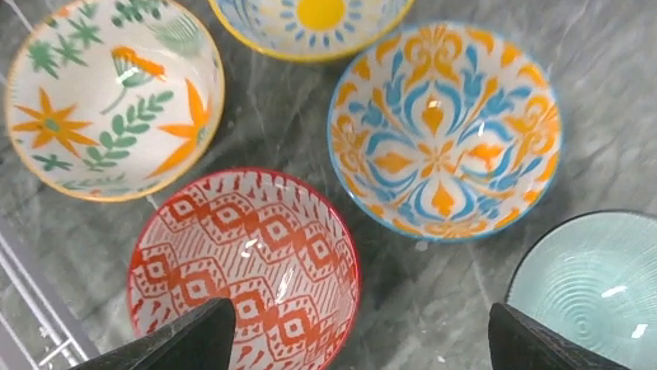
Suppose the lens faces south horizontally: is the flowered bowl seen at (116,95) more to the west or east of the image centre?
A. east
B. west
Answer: A. east
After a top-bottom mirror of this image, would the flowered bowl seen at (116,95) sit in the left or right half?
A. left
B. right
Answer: A. left
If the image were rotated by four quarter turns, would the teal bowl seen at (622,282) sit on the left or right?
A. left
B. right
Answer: B. right
